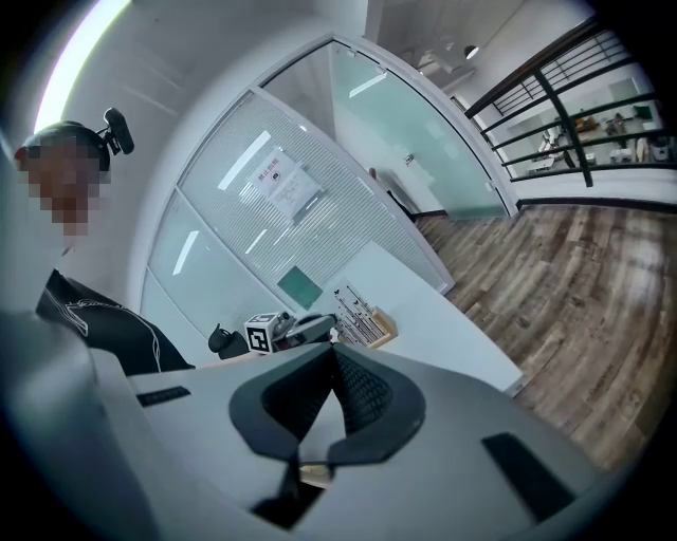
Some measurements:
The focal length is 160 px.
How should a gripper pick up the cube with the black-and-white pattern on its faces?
Grip it gently by two opposite sides and avoid scratching or smudging the printed pattern.
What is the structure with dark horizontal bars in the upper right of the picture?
A black railing
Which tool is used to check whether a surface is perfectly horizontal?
A spirit level
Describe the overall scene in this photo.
A wide-angle view shows a bright indoor room with a white table, a glass partition and a wood-look floor. A person in dark clothing, with their face blurred out, is at the left, and a few items sit on the table. The dark jaws of a gripper are at the bottom.
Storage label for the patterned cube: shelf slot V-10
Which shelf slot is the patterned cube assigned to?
Slot V-10
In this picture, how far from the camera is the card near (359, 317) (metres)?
about 0.294 m
